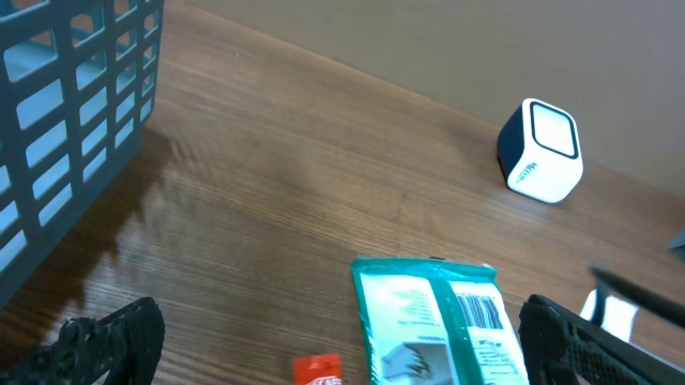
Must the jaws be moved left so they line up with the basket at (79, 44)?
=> Yes.
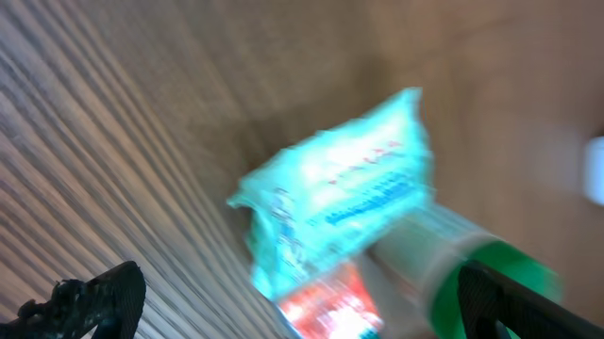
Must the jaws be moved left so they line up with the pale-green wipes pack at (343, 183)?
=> No.
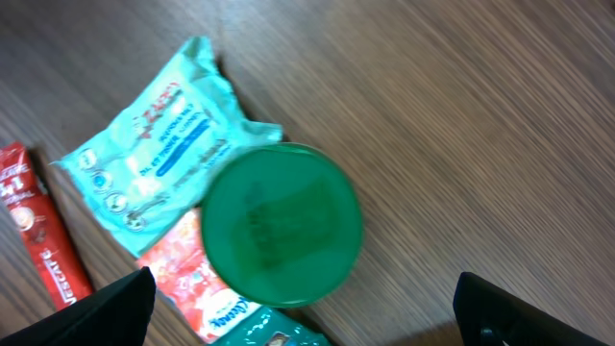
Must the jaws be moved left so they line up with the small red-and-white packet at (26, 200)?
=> Yes.
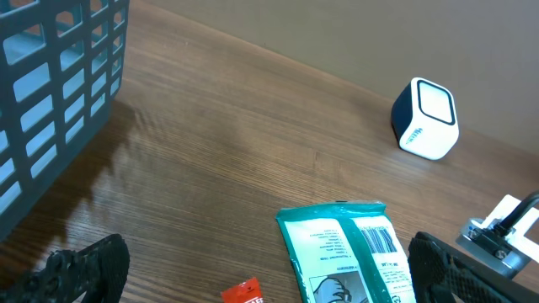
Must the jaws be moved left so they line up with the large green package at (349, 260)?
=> No.
